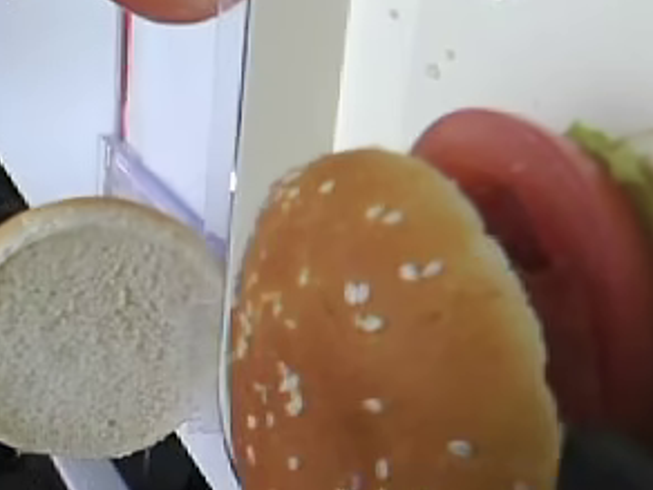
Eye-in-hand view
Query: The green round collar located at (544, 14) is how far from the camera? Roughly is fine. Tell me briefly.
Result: I can't see the green round collar here.
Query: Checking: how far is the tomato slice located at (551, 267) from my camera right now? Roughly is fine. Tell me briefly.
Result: The depth of the tomato slice located at (551, 267) is 16 cm.
